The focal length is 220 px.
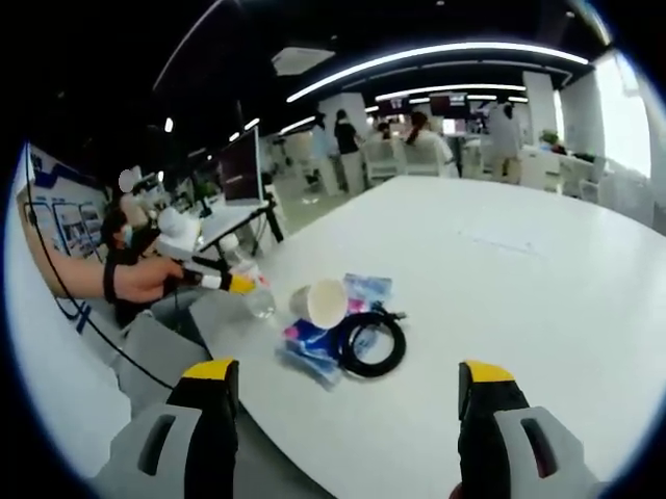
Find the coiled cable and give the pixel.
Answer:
(374, 344)

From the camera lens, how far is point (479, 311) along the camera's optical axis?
30.4 centimetres

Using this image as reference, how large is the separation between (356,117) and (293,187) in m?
2.101

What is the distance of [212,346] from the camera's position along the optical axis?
36.5 centimetres

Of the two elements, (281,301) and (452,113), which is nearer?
(281,301)

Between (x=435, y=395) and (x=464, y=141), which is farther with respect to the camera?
(x=464, y=141)

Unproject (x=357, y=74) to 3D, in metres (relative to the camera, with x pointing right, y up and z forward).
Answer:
(0.337, 4.101, 3.572)

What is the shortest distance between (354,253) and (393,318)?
0.260 meters

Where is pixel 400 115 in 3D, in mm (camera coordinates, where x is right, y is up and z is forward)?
(919, 2286, 2868)

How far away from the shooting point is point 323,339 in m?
0.303

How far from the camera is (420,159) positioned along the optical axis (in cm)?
194.5

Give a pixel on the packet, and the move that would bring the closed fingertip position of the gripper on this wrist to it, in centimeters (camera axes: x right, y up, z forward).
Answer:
[312,348], offset (-5.3, -7.0, 16.4)

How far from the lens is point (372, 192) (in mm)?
973

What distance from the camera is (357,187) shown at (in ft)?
11.517

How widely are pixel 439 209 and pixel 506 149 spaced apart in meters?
2.323

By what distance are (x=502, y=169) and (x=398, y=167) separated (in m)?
1.406

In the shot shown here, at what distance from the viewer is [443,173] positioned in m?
1.934

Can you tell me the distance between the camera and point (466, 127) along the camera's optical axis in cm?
244.3

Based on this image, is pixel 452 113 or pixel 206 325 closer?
pixel 206 325
